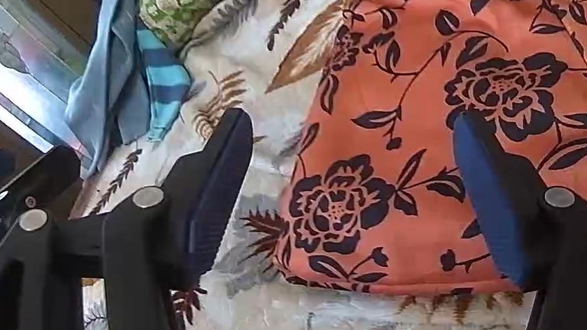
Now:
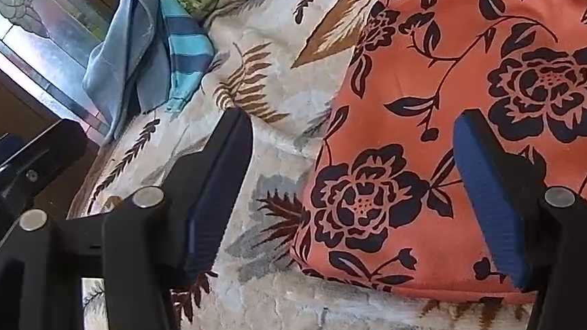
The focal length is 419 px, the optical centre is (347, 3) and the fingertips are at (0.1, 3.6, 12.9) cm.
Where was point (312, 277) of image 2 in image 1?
[296, 285]
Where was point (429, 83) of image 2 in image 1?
[392, 97]
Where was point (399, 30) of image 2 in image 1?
[362, 50]
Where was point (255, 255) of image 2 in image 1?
[241, 270]
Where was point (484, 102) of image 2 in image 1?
[442, 111]
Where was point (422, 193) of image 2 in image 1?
[389, 196]
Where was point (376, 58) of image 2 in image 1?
[343, 77]
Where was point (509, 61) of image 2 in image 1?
[464, 72]
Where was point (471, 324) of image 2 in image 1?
[447, 316]
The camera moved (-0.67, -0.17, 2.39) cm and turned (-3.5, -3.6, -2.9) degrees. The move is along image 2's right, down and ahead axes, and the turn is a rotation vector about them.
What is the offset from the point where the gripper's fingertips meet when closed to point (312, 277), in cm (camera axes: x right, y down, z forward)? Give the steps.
In image 1: (296, 285)
Lens distortion: too large to triangulate
Estimated depth ≈ 25.4 cm
Right of the camera ≈ -2.5 cm
Down from the camera ≈ 19.8 cm
From the fingertips = (right, down, depth) - fingertips = (-2.5, 19.8, 25.4) - (0.1, 3.6, 12.9) = (-2.6, 16.2, 12.5) cm
Would the fingertips close on that exact spot? no
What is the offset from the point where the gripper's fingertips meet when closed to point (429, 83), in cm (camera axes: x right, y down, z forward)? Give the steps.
In image 1: (392, 97)
Lens distortion: too large to triangulate
Estimated depth ≈ 26.7 cm
Right of the camera ≈ 5.4 cm
Down from the camera ≈ 5.3 cm
From the fingertips = (right, down, depth) - fingertips = (5.4, 5.3, 26.7) - (0.1, 3.6, 12.9) = (5.3, 1.7, 13.8) cm
Would the fingertips close on that exact spot? no
